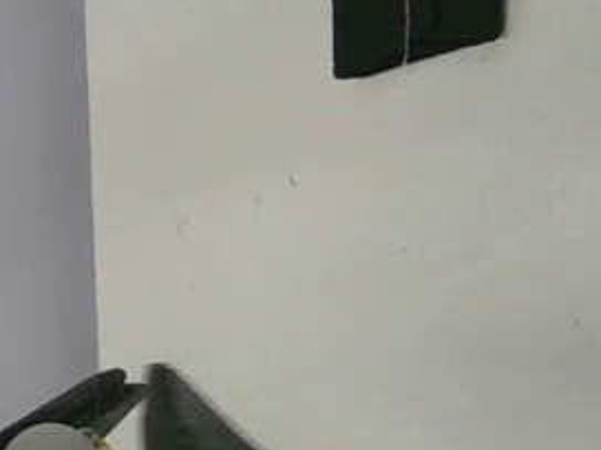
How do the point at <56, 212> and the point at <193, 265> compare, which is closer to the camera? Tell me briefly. It looks like the point at <193, 265> is nearer.
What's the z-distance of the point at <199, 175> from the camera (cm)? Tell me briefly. Looks like 56.8 cm.
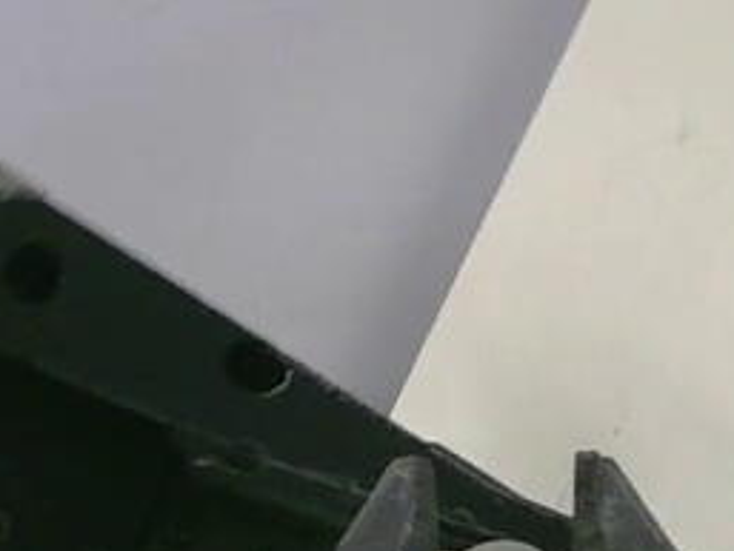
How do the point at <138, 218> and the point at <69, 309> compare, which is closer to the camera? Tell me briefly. It looks like the point at <69, 309> is nearer.
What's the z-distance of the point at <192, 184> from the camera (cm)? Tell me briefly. Looks like 75.0 cm.
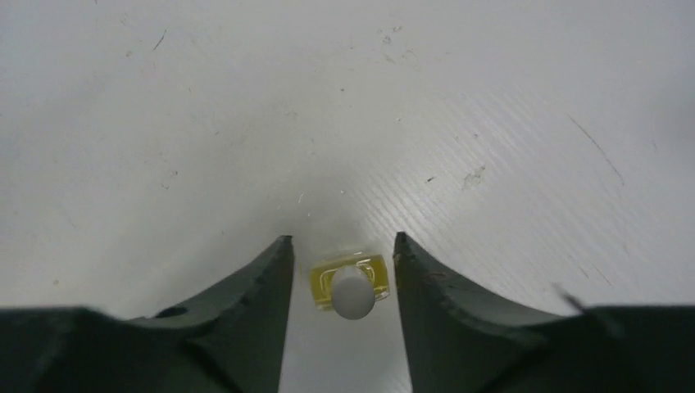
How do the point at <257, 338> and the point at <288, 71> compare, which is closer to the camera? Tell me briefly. It looks like the point at <257, 338> is nearer.
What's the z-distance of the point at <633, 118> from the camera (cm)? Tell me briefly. Looks like 19.5 cm.
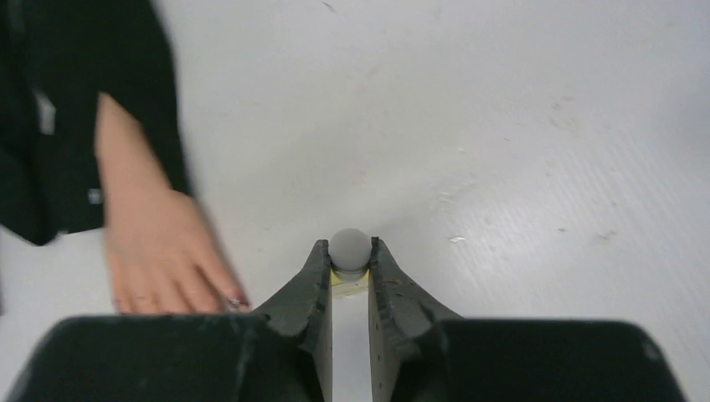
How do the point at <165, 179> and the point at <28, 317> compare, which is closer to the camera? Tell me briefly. It looks like the point at <165, 179> is nearer.
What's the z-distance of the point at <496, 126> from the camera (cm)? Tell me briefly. Looks like 25.2 cm.
